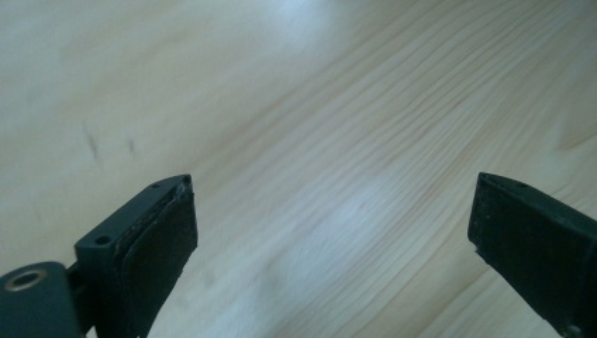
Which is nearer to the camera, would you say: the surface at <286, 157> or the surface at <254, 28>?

The surface at <286, 157> sits closer.

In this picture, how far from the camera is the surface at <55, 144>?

Depth: 261 mm.

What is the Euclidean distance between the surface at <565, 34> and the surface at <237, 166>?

roughly 320 mm

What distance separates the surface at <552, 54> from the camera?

About 273 mm.

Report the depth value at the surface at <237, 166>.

The depth is 249 mm.

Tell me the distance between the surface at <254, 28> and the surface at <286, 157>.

~141 mm

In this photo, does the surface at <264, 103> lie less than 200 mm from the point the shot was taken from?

No.

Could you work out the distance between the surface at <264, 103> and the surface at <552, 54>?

Straight line: 263 mm.

